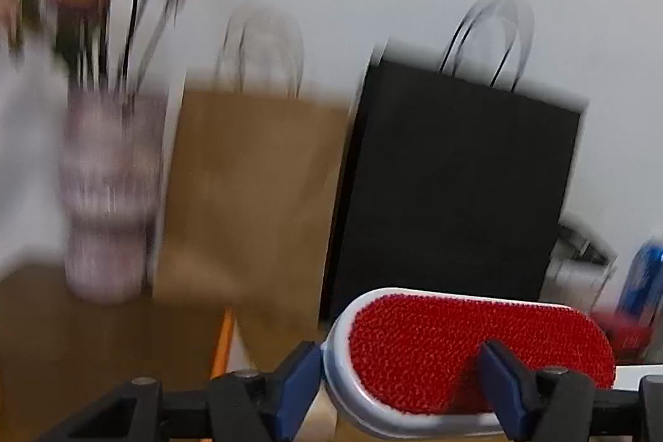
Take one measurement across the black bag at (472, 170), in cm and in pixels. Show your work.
Physical size ≈ 26.0 cm
Opposite edges: (346, 146), (565, 188)
Size in the image = √((565 - 346)² + (188 - 146)²) = 223 px
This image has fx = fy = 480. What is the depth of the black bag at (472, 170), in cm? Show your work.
Distance = focal length · physical size / size in the image = 480 · 26.0 / 223 = 56.0 cm
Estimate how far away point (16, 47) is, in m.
0.334
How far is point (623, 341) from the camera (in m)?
0.641
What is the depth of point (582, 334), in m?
0.178
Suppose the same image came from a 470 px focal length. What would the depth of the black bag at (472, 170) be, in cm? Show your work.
Distance = focal length · physical size / size in the image = 470 · 26.0 / 223 = 54.8 cm
